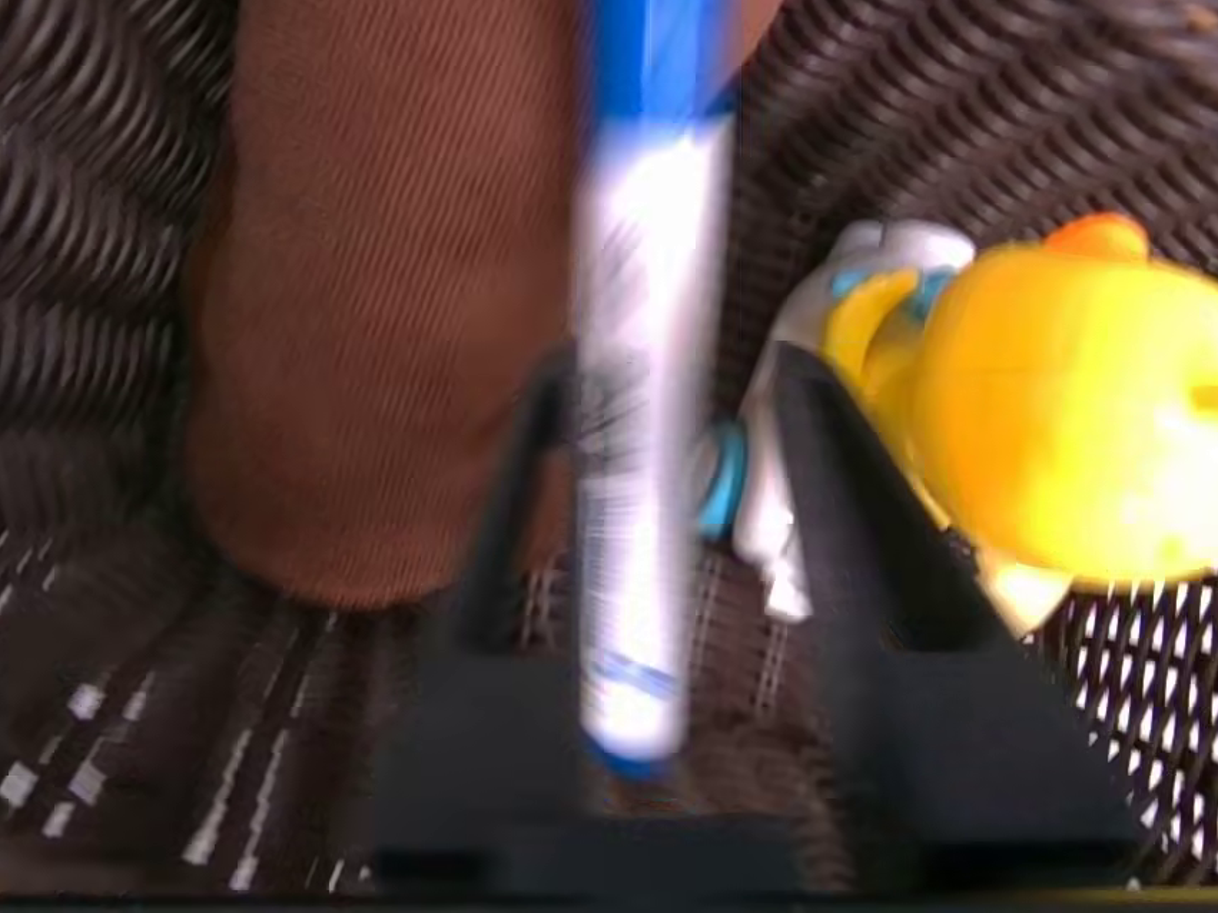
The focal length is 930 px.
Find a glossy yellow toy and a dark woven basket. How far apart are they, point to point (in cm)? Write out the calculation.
Glossy yellow toy: pixel (1084, 402), depth ≈ 12.6 cm
Dark woven basket: pixel (35, 710), depth ≈ 12.7 cm
Offset in the image plane ≈ 15.1 cm
Depth offset = 12.7 - 12.6 = 0.1 cm
Total distance = √(offset in the image plane² + depth offset²) = √(15.1² + 0.1²) = 15.1 cm
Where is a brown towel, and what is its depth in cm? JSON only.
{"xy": [378, 278], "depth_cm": 13.4}
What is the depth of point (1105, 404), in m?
0.125
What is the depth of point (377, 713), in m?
0.161
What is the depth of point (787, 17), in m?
0.184
